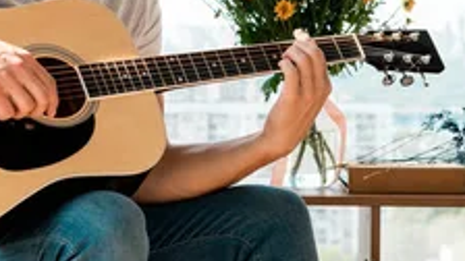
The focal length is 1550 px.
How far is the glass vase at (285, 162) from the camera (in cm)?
303.9
